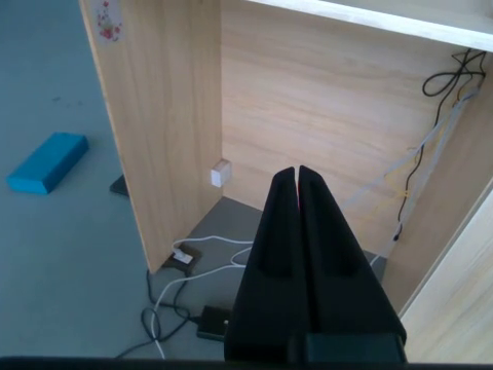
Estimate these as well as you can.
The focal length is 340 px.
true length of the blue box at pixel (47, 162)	1.1 ft.
